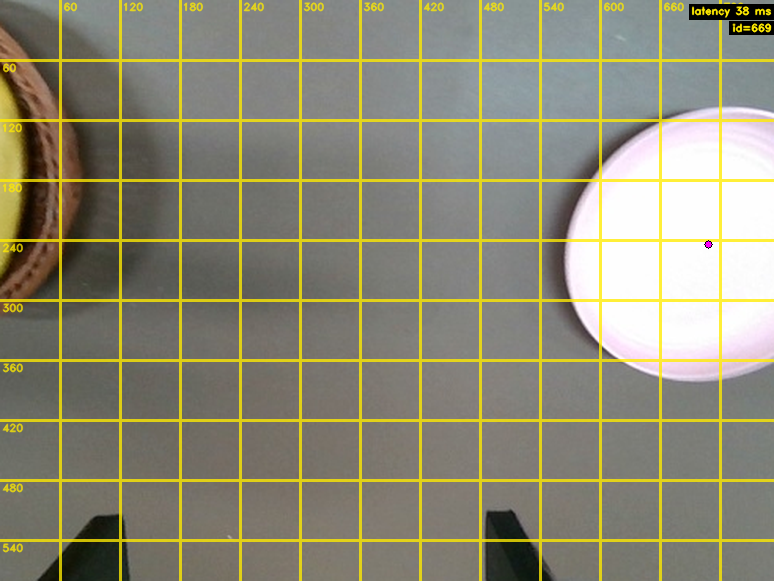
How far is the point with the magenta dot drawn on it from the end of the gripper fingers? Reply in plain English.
Close to 40.7 centimetres.

